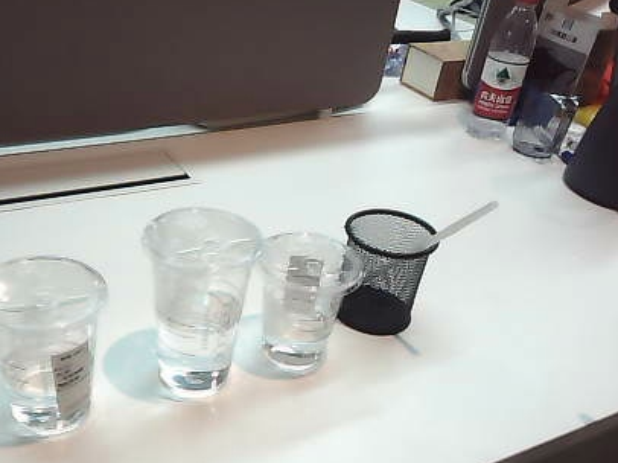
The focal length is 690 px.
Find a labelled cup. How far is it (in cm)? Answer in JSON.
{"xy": [40, 303], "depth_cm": 49.9}
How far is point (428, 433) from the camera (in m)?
0.60
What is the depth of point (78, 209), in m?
0.86
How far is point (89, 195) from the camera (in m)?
0.90
